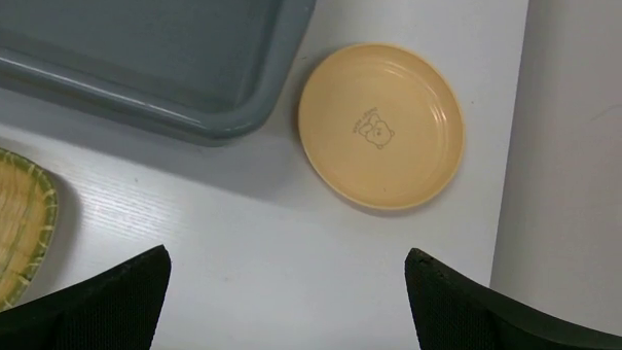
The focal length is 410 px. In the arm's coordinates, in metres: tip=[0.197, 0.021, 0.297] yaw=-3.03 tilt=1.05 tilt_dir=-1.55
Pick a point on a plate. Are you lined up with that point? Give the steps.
Plate: at (380, 120)
Going straight down, the gripper lands at: (255, 268)
Gap right in the image ≈ 0.143 m
Gap up in the image ≈ 0.173 m
Image right, in the arm's axes = (cos(yaw), sin(yaw)) = (cos(-3.03), sin(-3.03)) = (-0.994, -0.111)
Image up, in the arm's axes = (-sin(yaw), cos(yaw)) = (0.111, -0.994)
Move = gap right × image right + gap up × image up = 0.143 × (-0.994, -0.111) + 0.173 × (0.111, -0.994) = (-0.123, -0.188) m
Target = tip + move = (0.197, 0.021) + (-0.123, -0.188) = (0.074, -0.167) m
Length of the move = √((-0.123)² + (-0.188)²) = 0.225 m
Lined up (within 0.02 m)? 0.225 ≥ 0.02, so no
